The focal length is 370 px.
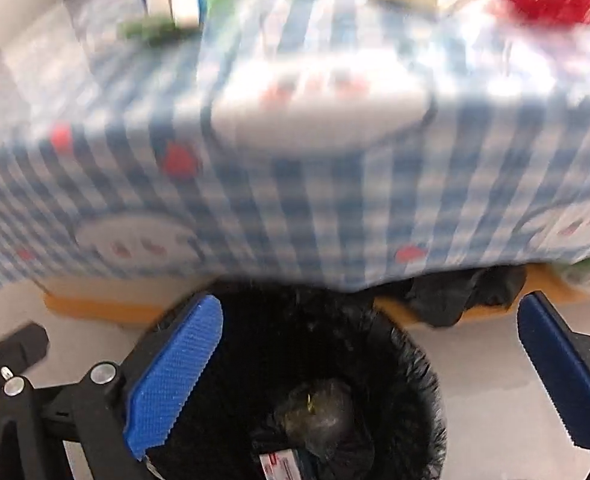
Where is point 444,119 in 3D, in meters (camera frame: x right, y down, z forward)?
(0.066, -0.054, 0.150)

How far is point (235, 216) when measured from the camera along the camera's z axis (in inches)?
8.72

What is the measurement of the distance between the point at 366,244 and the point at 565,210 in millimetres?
137

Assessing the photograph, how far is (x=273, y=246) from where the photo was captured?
0.245 meters

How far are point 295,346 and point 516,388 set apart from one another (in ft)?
1.145

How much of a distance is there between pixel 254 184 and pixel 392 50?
0.332ft

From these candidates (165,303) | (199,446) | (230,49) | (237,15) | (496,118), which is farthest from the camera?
(165,303)

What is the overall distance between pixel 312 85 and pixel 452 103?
2.55 inches

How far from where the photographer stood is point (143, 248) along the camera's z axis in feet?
0.872

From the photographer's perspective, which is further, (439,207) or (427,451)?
(427,451)

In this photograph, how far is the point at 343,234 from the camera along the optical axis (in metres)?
0.227

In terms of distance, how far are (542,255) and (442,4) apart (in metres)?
0.208

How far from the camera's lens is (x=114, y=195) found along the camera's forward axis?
8.47 inches

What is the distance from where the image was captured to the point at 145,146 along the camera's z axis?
17.9 cm

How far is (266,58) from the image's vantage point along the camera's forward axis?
0.596 feet

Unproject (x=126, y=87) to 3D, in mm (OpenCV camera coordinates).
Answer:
(-106, -85, 194)

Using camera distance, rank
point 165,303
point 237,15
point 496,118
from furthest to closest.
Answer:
point 165,303
point 237,15
point 496,118

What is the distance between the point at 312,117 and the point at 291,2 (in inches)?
5.28

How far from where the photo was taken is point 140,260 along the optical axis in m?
0.282

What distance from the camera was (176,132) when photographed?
0.171 metres

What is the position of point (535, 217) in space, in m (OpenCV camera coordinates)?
(0.156, -0.011, 0.206)

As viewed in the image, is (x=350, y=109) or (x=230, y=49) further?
(x=230, y=49)
